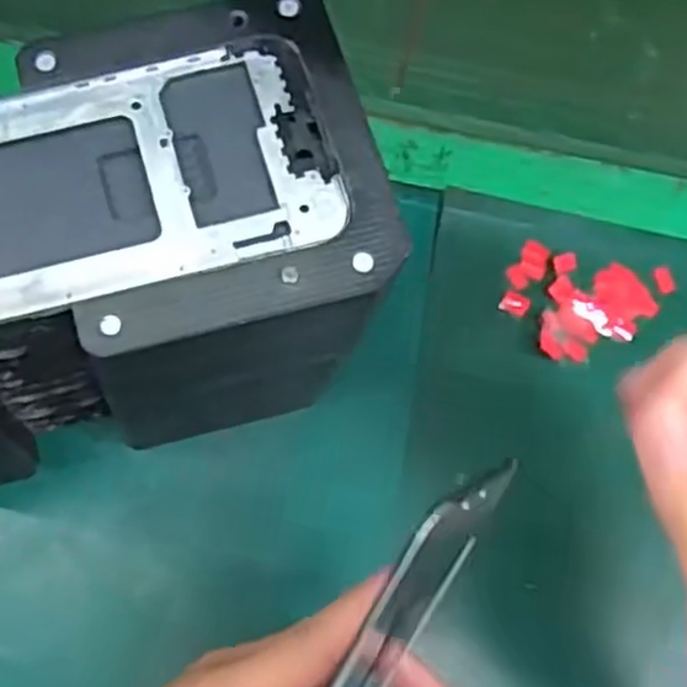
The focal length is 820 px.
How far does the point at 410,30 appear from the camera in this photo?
0.48 meters

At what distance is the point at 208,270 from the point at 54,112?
7.4 centimetres

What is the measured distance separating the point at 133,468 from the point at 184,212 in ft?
0.54

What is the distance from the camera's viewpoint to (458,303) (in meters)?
0.42

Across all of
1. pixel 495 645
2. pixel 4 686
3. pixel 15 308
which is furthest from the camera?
pixel 495 645

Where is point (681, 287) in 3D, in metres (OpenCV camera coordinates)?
(0.163, -0.028, 0.443)

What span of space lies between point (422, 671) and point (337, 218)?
16.8 cm

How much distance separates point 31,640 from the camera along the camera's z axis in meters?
0.34

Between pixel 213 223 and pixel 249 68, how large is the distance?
57 mm

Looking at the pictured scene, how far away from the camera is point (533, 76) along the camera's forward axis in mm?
494

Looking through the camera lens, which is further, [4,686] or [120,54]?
[4,686]

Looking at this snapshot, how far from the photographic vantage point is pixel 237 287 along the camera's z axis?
0.798ft

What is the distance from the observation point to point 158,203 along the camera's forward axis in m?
0.25

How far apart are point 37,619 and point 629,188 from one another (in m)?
0.36

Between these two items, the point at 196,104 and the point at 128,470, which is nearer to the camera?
the point at 196,104

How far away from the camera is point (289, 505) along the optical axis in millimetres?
387

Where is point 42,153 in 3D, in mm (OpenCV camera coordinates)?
(-96, -61, 252)

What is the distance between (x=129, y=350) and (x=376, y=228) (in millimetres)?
83

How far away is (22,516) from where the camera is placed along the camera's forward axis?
1.174 feet

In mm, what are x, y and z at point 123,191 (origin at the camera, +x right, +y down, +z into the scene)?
(-70, -48, 253)

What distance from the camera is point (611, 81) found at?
0.50 m

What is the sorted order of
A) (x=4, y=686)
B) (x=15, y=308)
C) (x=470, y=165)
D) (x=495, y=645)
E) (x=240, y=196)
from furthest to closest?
1. (x=470, y=165)
2. (x=495, y=645)
3. (x=4, y=686)
4. (x=240, y=196)
5. (x=15, y=308)

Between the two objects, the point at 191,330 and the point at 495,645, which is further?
the point at 495,645
